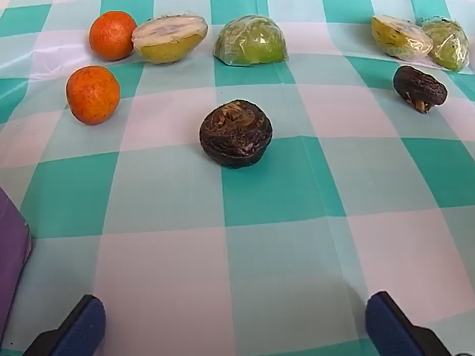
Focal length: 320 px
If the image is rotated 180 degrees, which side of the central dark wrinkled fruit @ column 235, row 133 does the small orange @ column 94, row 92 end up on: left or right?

right

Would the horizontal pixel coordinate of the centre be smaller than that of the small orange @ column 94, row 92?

no

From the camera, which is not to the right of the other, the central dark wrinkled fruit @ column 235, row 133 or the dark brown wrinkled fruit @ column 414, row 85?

the central dark wrinkled fruit

